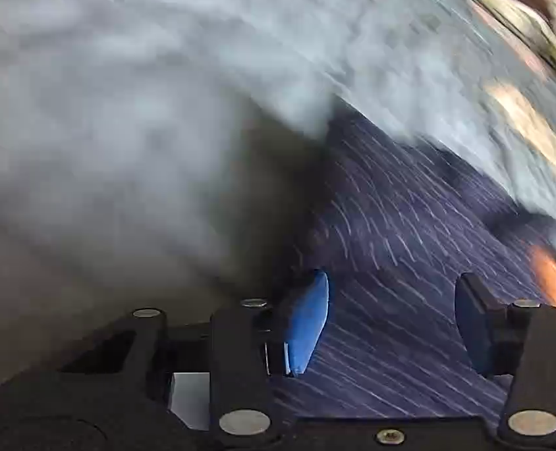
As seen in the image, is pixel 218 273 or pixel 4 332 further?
pixel 218 273

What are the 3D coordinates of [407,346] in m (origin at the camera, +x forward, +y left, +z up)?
(0.152, -0.040, -0.040)

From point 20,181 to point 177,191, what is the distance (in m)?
0.050

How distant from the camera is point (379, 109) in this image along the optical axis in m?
0.276

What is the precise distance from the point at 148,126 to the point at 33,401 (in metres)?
0.107

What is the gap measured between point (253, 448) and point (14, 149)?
10.2 centimetres

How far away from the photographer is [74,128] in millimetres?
138

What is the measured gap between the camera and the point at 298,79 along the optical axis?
23.8cm

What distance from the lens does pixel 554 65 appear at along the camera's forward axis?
1.071 meters

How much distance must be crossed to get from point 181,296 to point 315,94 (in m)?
0.144

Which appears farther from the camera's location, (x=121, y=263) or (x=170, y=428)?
(x=121, y=263)

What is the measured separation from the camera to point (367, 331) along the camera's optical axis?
0.492ft

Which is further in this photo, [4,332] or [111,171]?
[111,171]

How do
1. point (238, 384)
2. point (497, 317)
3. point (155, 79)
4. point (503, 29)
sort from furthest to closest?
point (503, 29), point (155, 79), point (497, 317), point (238, 384)

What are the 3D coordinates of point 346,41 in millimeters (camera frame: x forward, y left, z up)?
(312, -43, 123)

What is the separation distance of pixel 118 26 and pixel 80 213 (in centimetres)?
8.9

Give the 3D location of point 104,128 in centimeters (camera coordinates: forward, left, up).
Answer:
(14.5, 5.5, 2.8)

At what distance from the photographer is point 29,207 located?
116 millimetres

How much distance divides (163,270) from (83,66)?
7.6 cm

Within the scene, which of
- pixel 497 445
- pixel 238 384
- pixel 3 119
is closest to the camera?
pixel 497 445

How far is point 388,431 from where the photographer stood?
6.4 centimetres

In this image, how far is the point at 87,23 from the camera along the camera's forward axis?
16.5 centimetres

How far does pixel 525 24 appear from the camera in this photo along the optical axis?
1001 mm
